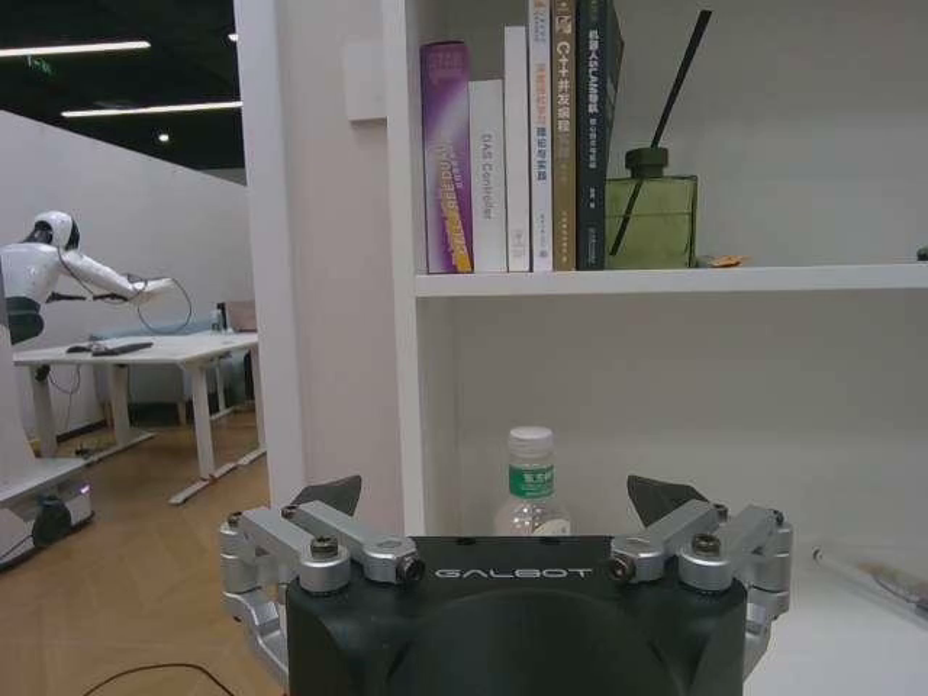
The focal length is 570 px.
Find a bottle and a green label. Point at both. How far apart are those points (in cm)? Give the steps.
Bottle: pixel (529, 514), depth: about 50.4 cm
Green label: pixel (527, 482), depth: about 50.2 cm
Offset in the image plane: about 2.9 cm
Depth offset = 50.4 - 50.2 = 0.2 cm
Distance = sqrt(offset in the image plane^2 + depth offset^2) = sqrt(2.9^2 + 0.2^2) = 2.9 cm
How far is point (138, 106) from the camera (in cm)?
581.3
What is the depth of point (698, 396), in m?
0.693
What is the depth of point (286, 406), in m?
0.751
